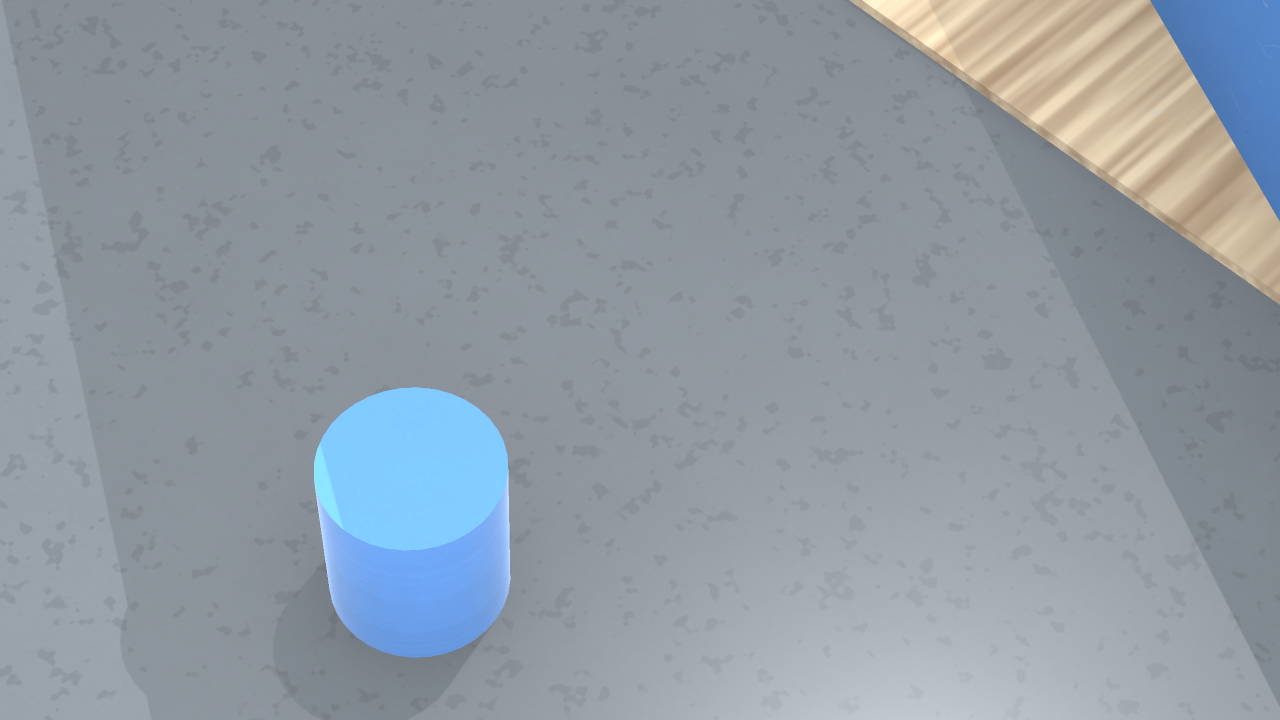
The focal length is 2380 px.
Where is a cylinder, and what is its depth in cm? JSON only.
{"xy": [414, 520], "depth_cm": 29.2}
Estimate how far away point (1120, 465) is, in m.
0.33
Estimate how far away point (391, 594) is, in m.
0.30
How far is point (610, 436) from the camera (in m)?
0.33
